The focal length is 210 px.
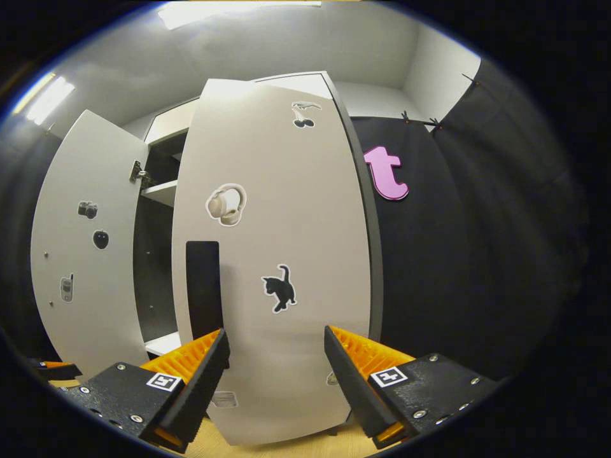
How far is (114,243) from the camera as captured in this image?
290 millimetres

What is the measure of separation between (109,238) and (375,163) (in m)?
0.94

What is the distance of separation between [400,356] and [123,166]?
585 mm

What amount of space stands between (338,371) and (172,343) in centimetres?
50.5

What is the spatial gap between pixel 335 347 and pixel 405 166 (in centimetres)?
87.2

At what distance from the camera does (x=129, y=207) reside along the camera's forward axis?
342 millimetres

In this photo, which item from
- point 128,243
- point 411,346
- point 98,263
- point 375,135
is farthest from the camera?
point 375,135

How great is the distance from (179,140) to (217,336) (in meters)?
0.55

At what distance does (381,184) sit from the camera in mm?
762

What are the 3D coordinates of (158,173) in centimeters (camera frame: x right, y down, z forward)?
(-41.0, -18.8, 44.9)

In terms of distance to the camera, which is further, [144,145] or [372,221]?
[144,145]

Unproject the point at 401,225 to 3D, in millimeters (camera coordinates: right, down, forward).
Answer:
(370, -17, 717)

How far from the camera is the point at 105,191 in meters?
0.27

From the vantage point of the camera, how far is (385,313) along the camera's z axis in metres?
0.65

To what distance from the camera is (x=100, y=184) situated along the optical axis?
0.815ft

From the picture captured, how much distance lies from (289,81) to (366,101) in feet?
4.50

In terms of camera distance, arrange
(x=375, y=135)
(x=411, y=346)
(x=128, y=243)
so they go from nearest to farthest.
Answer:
(x=128, y=243), (x=411, y=346), (x=375, y=135)

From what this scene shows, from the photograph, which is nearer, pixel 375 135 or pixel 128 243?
pixel 128 243

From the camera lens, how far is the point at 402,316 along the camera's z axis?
0.63 metres

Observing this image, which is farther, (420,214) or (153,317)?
(420,214)

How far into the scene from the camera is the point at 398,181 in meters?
0.76

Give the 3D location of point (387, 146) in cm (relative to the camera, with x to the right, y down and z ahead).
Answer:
(39.2, -42.2, 81.2)

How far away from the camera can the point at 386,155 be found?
794 mm
